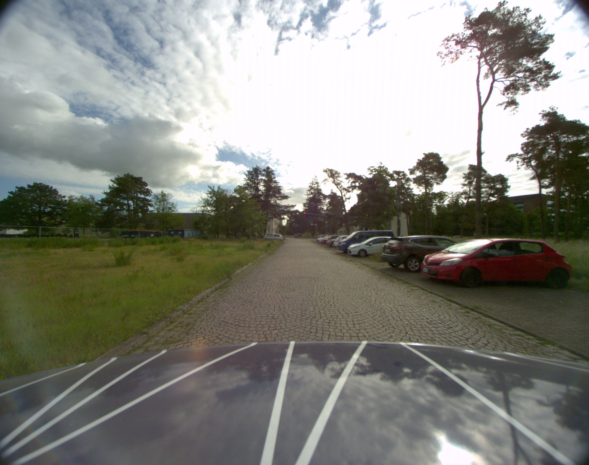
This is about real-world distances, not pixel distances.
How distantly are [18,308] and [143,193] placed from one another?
73.5 metres

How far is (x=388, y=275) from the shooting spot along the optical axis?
30.1ft

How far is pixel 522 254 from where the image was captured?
6.45 metres

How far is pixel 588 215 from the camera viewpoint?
6877cm

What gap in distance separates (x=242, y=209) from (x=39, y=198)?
70.2 metres

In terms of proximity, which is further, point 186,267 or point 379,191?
point 379,191

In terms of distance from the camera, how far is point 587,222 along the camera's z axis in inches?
2701

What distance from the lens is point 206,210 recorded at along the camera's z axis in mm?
37377

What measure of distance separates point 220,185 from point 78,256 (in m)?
28.6

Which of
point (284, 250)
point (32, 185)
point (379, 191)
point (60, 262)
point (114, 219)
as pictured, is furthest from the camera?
point (32, 185)

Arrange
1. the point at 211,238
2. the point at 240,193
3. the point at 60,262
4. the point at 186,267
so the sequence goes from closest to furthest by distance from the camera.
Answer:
1. the point at 186,267
2. the point at 60,262
3. the point at 211,238
4. the point at 240,193

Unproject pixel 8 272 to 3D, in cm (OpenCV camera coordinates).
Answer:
(-1160, 163, 853)

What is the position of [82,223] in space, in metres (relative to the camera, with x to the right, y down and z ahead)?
(-61.73, -2.45, 61.57)

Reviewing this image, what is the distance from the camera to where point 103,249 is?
1715 cm

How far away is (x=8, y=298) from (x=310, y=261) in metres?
11.0

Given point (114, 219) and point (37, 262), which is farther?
point (114, 219)

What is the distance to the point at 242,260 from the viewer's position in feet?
39.1

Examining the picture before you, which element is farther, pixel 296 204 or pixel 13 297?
pixel 296 204

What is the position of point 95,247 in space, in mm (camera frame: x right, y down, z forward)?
(-14443, 1076, 15316)

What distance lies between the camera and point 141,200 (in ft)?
206

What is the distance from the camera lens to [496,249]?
21.9 feet

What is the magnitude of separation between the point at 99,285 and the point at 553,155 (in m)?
50.8

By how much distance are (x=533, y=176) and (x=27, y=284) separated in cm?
5962
